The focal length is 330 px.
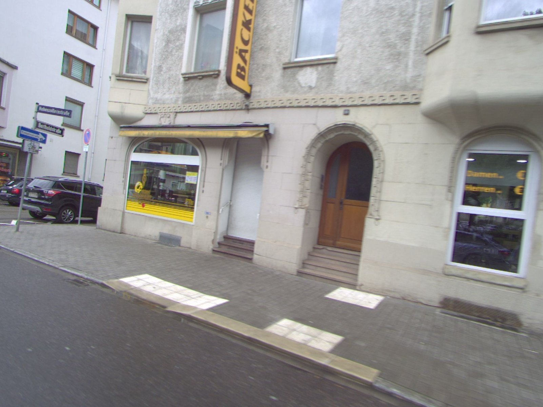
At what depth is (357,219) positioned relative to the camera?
25.4 ft

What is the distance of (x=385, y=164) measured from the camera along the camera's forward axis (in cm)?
655

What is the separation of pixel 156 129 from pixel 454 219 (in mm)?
7879

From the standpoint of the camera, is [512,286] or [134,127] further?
[134,127]

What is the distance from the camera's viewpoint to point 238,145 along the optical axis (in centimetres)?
920

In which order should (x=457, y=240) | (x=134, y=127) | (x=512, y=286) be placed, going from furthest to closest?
(x=134, y=127) → (x=457, y=240) → (x=512, y=286)

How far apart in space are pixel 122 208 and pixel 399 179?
8366 mm

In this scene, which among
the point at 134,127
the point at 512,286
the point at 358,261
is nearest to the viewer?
the point at 512,286

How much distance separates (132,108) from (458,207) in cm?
933

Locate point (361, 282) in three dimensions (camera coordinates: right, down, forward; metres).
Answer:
(1.80, 1.51, 6.60)

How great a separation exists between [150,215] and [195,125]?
3047 mm

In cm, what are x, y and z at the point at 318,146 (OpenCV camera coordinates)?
(105, -121, 747)

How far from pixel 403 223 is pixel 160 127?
6951 mm

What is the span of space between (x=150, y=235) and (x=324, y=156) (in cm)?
561

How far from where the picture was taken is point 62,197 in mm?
12730

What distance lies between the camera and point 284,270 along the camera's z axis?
7512mm

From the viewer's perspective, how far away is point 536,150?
216 inches

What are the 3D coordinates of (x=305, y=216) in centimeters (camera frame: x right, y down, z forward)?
(77, 29, 743)

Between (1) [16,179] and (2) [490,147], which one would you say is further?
(1) [16,179]

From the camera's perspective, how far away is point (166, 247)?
9.11 m

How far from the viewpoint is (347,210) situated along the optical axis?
7881 millimetres

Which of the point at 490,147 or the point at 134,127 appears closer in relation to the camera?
the point at 490,147

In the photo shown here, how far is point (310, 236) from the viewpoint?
7737 mm
